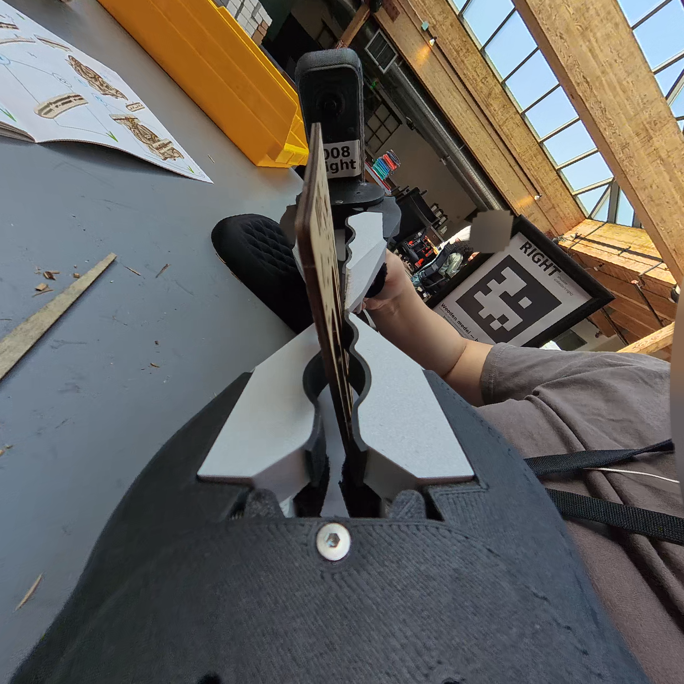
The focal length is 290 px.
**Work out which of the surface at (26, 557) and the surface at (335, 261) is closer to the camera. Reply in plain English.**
the surface at (26, 557)

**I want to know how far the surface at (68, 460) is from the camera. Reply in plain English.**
Depth: 97 mm.

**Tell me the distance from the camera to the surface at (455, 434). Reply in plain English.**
I'd say 74 mm.

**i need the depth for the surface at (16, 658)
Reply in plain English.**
It's about 70 mm away.

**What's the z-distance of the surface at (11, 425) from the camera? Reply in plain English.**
The surface at (11, 425) sits about 92 mm away.

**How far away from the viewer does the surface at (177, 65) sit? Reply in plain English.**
Roughly 387 mm.

